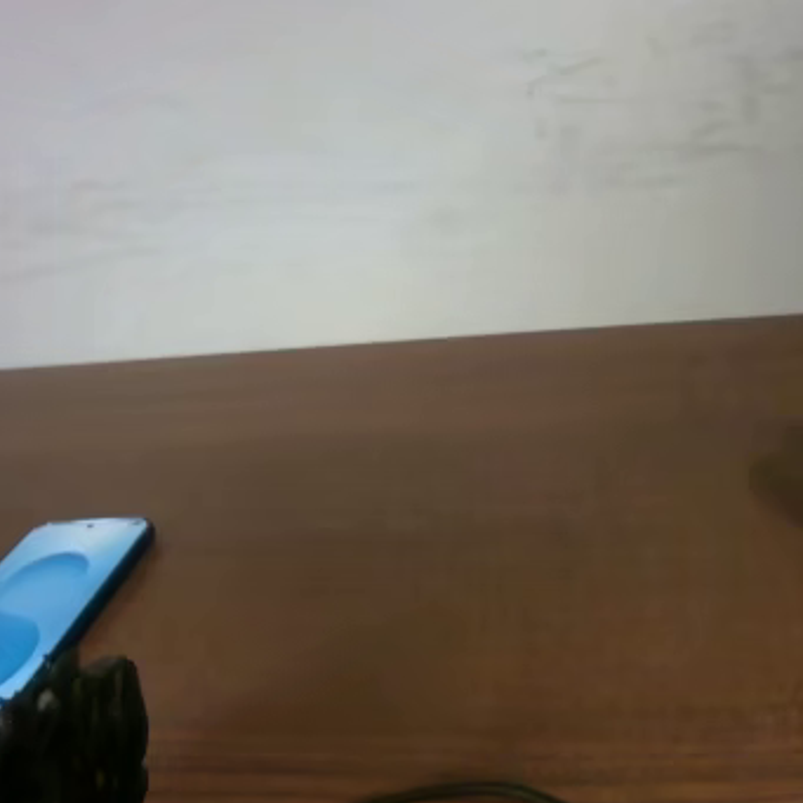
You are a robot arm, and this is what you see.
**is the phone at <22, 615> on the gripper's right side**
no

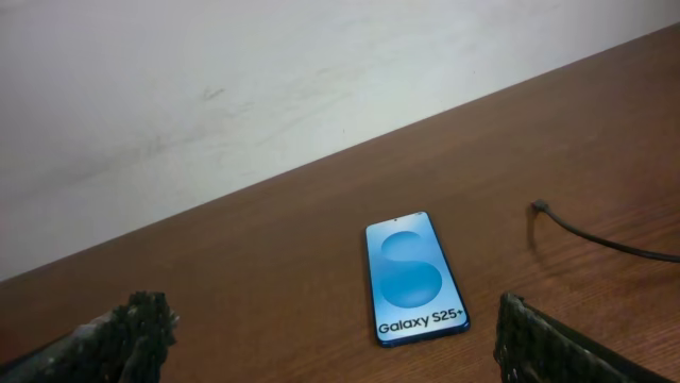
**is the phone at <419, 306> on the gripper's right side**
yes

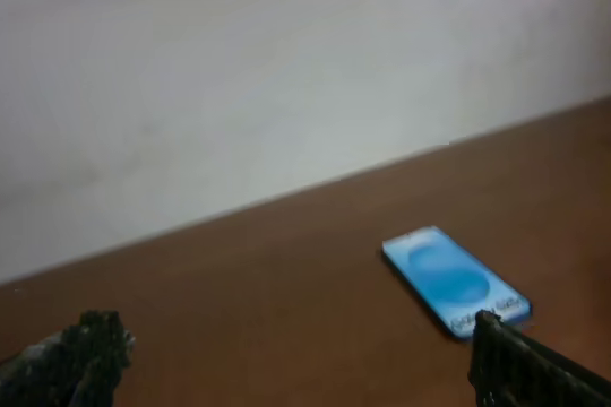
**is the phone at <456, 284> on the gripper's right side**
yes

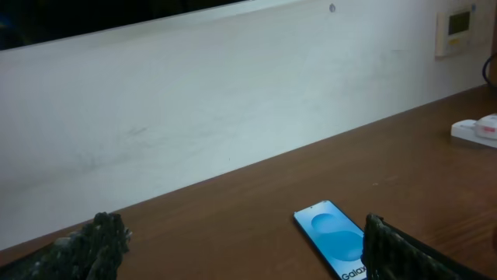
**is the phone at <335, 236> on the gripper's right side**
yes

